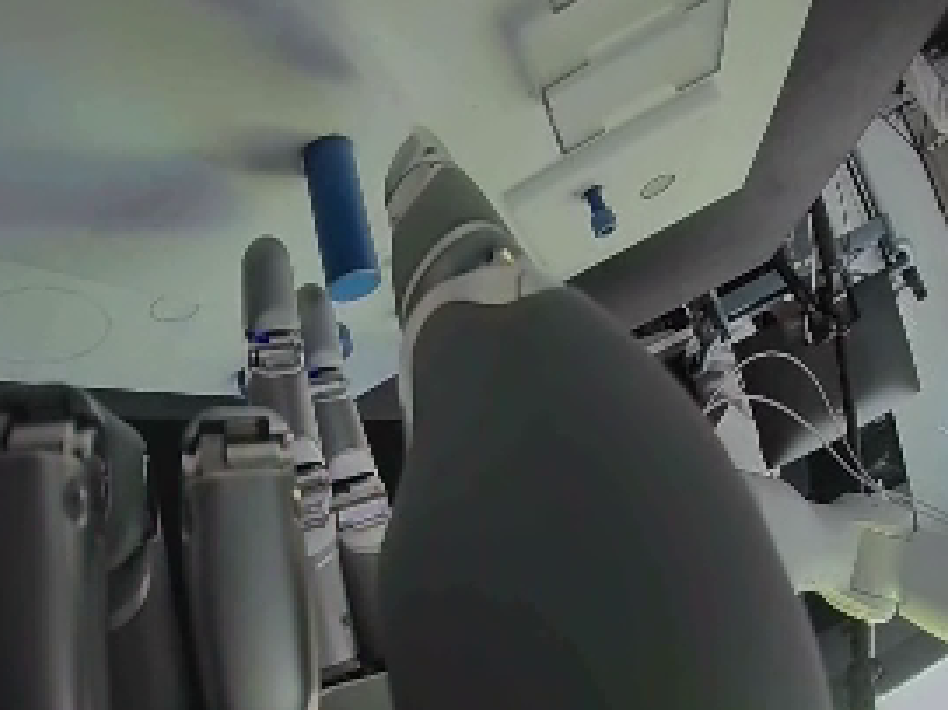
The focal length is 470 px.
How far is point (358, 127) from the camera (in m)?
0.143
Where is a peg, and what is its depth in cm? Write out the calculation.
Pixel: (344, 215)
Endpoints: (324, 137), (357, 299)
Span in pixels = sqrt((357 - 324)^2 + (299 - 137)^2) = 165 px
Physical span: about 4.6 cm
Depth = focal length * physical span / span in pixels = 470 * 4.6 / 165 = 13.1 cm
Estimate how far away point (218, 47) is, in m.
0.098
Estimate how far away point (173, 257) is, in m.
0.160
